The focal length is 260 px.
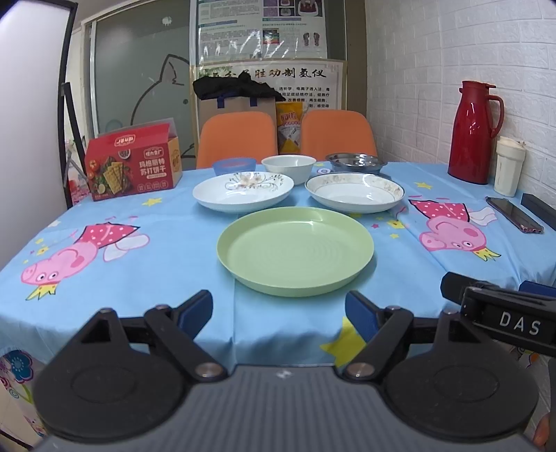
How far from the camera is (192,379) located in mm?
56

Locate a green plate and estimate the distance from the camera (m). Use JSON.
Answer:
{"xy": [295, 250], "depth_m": 0.302}

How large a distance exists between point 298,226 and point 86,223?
40.4 centimetres

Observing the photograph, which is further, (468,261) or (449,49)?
(449,49)

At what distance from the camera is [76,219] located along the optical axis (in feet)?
1.343

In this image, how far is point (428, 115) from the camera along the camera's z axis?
852mm

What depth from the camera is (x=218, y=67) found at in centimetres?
127.8

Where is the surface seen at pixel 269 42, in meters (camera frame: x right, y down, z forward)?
(-0.106, -1.112, 1.230)

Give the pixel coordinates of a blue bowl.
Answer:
(234, 166)

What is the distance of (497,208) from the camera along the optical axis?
0.401 m

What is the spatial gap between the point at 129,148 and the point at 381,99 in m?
1.285

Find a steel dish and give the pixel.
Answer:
(356,162)

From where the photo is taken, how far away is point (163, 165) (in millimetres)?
511

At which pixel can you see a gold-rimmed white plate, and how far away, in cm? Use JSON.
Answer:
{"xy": [354, 193], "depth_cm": 46.5}

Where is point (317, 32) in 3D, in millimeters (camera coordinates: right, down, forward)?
(182, -1192, 1208)

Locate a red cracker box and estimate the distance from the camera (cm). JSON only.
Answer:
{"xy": [134, 163], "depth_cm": 49.1}

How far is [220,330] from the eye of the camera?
19.6 centimetres

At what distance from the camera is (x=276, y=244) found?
316mm

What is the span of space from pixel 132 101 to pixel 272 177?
148.2 cm

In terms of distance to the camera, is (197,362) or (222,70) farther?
(222,70)

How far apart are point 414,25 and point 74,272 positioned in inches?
53.66

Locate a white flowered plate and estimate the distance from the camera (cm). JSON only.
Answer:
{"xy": [243, 191], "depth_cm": 48.8}

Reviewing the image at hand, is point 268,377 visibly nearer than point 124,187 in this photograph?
Yes
